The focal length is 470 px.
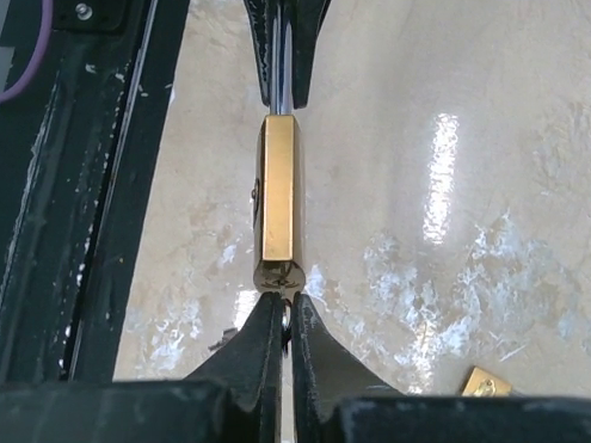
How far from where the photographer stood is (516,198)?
1.086ft

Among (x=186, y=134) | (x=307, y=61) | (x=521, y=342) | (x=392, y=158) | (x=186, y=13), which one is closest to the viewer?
(x=307, y=61)

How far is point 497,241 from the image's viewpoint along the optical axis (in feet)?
1.068

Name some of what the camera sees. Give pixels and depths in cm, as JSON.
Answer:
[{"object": "key", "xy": [285, 322], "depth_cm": 11.8}]

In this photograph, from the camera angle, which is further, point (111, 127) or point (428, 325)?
point (111, 127)

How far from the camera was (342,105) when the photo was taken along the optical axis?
367 millimetres

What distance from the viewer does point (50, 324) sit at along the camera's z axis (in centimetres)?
35.2

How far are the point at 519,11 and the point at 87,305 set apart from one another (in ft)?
1.319

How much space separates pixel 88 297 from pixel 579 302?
1.159 feet

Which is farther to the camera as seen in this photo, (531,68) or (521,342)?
(531,68)

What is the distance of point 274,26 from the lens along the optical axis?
169mm

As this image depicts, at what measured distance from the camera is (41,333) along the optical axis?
35.1cm

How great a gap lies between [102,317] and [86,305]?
1.7 centimetres

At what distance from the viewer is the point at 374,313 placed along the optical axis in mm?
325

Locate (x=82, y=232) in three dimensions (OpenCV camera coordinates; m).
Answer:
(-0.168, 0.009, 0.368)

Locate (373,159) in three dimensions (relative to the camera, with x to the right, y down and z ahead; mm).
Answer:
(58, -46, 353)

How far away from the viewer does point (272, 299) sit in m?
0.133

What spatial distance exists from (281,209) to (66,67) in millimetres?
358
